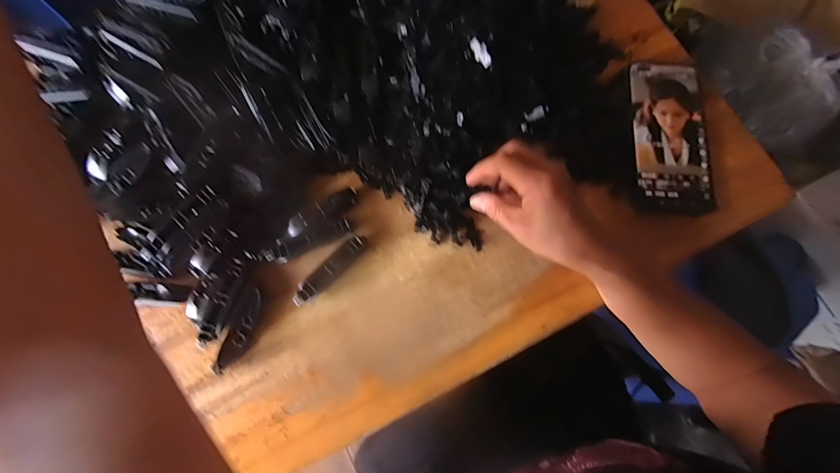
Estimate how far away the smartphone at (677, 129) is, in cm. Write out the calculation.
Edge pixels: (659, 64), (679, 214)
Real size across the line of sight ≈ 15.2 cm
Apparent size = sqrt((679 - 659)^2 + (214 - 64)^2) = 151 px
Focal length ≈ 360 px
Depth = focal length * real size / apparent size = 360 * 15.2 / 151 = 36.2 cm
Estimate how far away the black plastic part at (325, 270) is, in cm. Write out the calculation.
Edge pixels: (295, 304), (364, 237)
Real size across the line of sight ≈ 8.9 cm
Apparent size = sqrt((364 - 295)^2 + (304 - 237)^2) = 96 px
Depth = focal length * real size / apparent size = 360 * 8.9 / 96 = 33.4 cm
